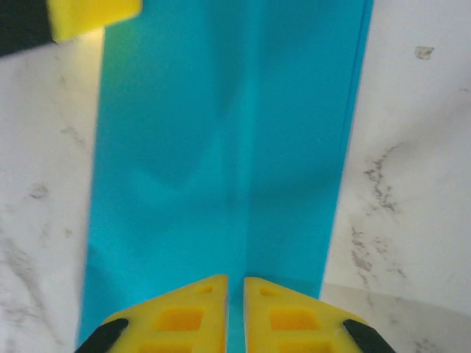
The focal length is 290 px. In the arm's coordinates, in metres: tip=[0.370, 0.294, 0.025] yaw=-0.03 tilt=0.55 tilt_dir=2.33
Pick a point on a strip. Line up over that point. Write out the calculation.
Strip: at (221, 147)
Where the gripper would land: (248, 280)
Error right in the picture ~ -0.008 m
Error up in the picture ~ 0.047 m
Picture right, in the arm's axes = (cos(yaw), sin(yaw)) = (cos(-0.03), sin(-0.03)) = (1.000, -0.030)
Picture up, in the arm's axes = (-sin(yaw), cos(yaw)) = (0.030, 1.000)
Move = error right * picture right + error up * picture up = -0.008 * (1.000, -0.030) + 0.047 * (0.030, 1.000) = (-0.007, 0.047) m
New position = tip + move = (0.370, 0.294) + (-0.007, 0.047) = (0.363, 0.341) m
Length of the move = sqrt((-0.007)**2 + 0.047**2) = 0.048 m
Lined up before the move (within 0.02 m)? 0.048 >= 0.02, so no
